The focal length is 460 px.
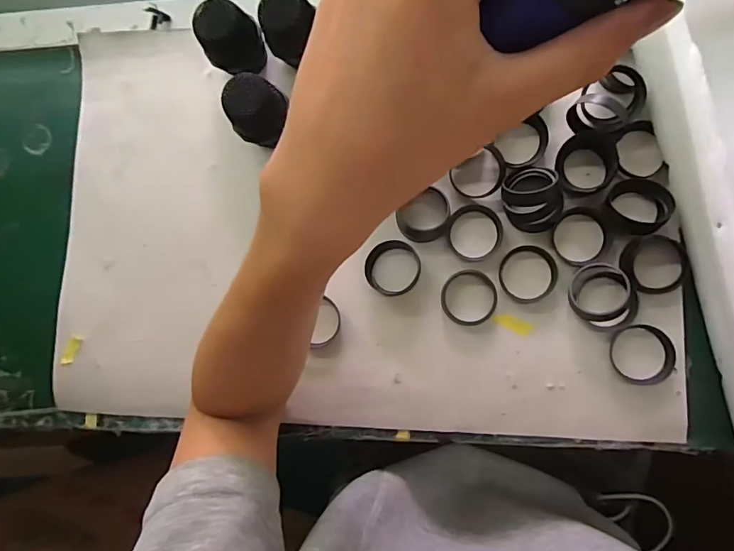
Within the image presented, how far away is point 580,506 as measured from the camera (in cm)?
43.4

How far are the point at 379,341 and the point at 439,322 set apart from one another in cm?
5.1

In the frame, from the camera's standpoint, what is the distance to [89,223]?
43.5cm

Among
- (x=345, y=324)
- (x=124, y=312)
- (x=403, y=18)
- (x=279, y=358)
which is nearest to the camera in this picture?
(x=403, y=18)

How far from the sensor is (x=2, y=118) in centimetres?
45.6

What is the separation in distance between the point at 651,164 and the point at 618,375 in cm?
16.3

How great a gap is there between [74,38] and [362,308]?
14.78 inches

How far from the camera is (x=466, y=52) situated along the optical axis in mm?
141

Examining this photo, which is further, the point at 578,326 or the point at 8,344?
the point at 8,344

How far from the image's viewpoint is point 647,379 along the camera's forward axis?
0.33 meters

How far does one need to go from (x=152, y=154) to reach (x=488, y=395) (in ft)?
1.17

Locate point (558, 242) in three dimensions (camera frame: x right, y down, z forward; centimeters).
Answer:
(15.1, -2.6, 35.6)

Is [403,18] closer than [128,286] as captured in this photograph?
Yes

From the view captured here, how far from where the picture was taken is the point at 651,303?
333mm

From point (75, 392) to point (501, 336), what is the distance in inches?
14.60

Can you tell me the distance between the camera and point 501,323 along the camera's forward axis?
360mm

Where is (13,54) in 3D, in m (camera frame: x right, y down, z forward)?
(-0.334, -0.210, 0.461)

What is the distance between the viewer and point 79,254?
433mm

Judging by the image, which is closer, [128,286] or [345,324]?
[345,324]

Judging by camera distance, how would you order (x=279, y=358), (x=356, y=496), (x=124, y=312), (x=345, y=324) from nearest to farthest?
(x=279, y=358)
(x=356, y=496)
(x=345, y=324)
(x=124, y=312)

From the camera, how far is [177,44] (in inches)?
17.00

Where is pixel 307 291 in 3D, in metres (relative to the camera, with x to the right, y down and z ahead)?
(-0.025, 0.007, 0.199)

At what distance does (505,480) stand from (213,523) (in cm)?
29.4
